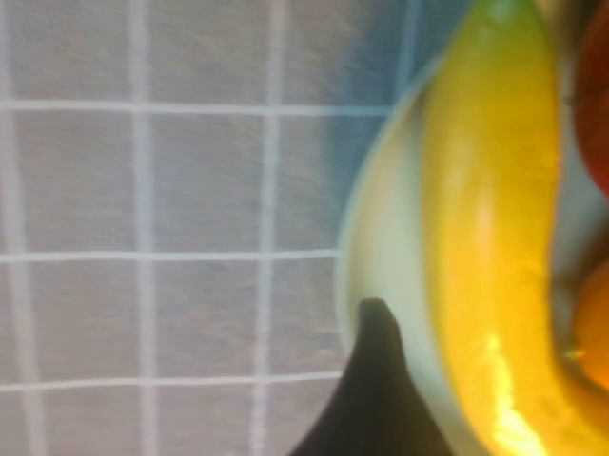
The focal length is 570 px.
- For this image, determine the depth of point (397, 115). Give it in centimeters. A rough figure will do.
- I'd estimate 18 centimeters.
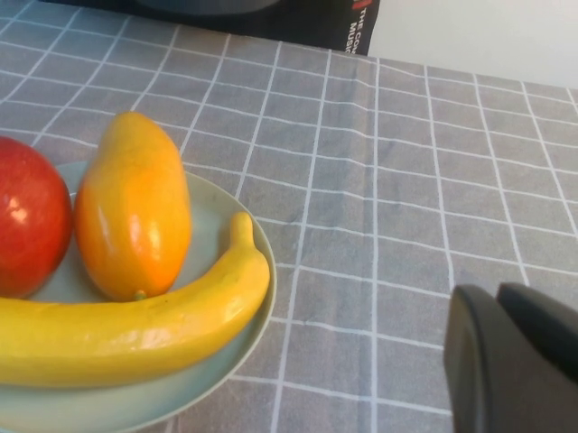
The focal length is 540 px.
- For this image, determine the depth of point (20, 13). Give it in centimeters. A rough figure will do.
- I'd estimate 49 centimeters.
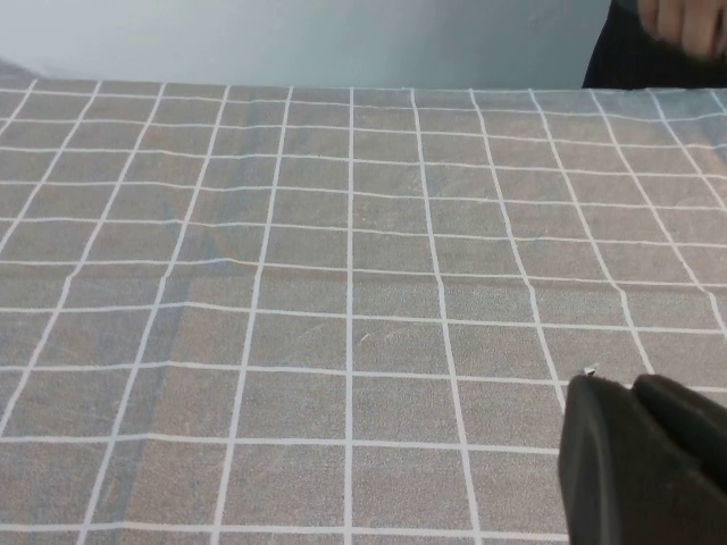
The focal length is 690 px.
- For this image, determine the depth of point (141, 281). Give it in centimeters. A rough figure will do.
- I'd estimate 44 centimeters.
